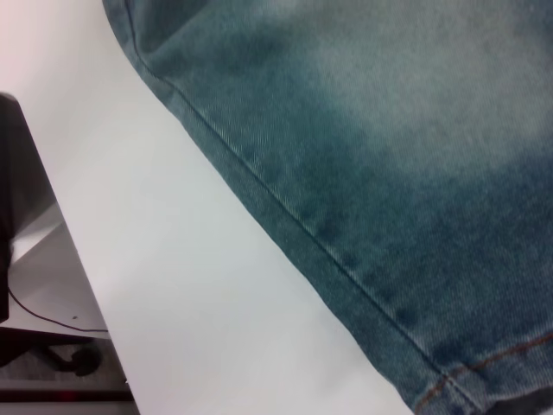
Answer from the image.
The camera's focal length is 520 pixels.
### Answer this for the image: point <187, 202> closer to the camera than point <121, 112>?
yes

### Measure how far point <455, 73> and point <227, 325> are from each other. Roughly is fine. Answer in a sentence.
It comes to 158 mm.

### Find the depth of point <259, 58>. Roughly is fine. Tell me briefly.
Close to 285 mm.

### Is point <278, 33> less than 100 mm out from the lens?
no

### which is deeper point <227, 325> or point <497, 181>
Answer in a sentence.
Point <227, 325> lies farther out.

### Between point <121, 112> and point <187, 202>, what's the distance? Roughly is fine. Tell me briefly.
Roughly 95 mm.

